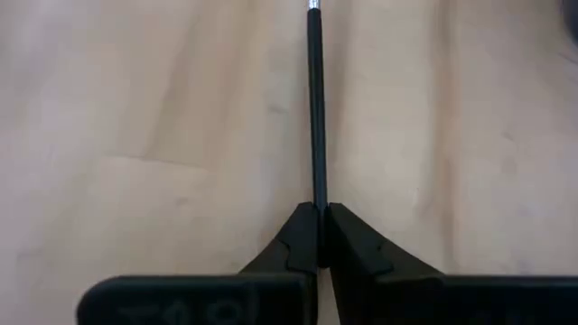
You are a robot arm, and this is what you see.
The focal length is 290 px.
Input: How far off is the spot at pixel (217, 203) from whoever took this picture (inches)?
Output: Approximately 4.3 inches.
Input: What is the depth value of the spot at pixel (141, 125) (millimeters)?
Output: Its depth is about 118 millimeters.
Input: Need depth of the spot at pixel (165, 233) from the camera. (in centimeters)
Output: Somewhere near 10.6 centimeters.
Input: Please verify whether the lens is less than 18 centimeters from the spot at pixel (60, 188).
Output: yes
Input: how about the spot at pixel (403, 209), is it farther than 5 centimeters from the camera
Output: yes
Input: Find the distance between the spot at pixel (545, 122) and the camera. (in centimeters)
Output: Roughly 12.1 centimeters from the viewpoint.
